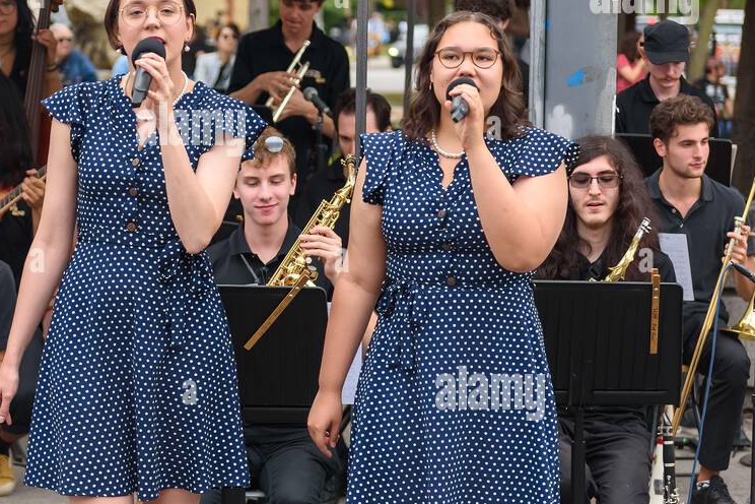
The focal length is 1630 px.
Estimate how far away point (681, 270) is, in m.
5.660
